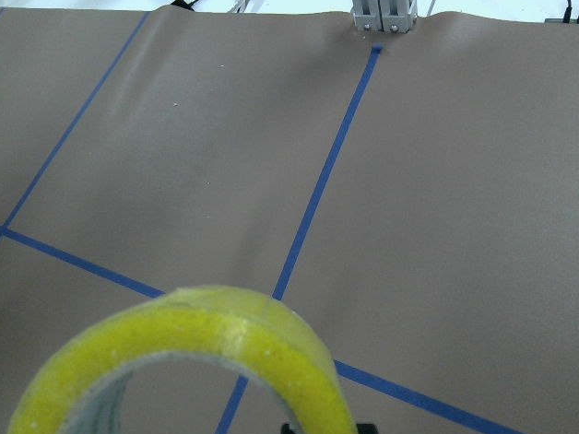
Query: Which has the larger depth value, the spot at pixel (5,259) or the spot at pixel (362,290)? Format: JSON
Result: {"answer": "spot at pixel (5,259)"}
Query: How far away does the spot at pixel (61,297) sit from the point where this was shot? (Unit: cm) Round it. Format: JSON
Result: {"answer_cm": 48}
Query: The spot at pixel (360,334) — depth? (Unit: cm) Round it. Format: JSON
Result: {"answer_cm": 36}
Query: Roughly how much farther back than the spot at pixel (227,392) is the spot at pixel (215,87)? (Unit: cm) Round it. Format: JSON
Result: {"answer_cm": 18}
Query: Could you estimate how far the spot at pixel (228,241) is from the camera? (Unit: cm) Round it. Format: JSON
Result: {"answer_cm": 44}
